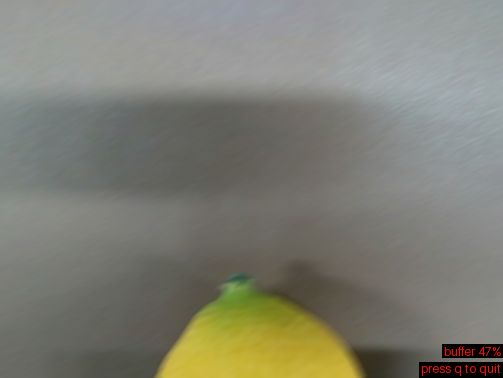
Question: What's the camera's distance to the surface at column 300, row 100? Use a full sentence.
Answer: The camera sees the surface at column 300, row 100 at a depth of 5.9 in.

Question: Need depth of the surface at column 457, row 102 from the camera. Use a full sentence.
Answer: Along the camera's viewing axis, the surface at column 457, row 102 is 5.7 in out.

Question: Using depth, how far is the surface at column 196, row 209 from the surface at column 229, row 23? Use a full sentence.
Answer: Between the surface at column 196, row 209 and the surface at column 229, row 23, the distance is 2.4 in.

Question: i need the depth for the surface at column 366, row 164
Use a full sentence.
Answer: The camera sees the surface at column 366, row 164 at a depth of 5.9 in.

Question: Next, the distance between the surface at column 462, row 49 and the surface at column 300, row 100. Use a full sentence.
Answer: Between the surface at column 462, row 49 and the surface at column 300, row 100, the distance is 2.1 in.

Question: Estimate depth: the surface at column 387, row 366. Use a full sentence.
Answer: In this image, the depth of the surface at column 387, row 366 is roughly 6.2 in.

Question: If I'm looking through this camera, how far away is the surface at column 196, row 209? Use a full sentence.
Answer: The depth of the surface at column 196, row 209 is 6.3 in.

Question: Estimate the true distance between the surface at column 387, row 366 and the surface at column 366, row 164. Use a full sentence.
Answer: The Euclidean distance from the surface at column 387, row 366 to the surface at column 366, row 164 measures 2.8 in.

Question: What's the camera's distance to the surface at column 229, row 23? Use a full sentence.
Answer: In camera coordinates, the surface at column 229, row 23 has a depth of 5.9 in.

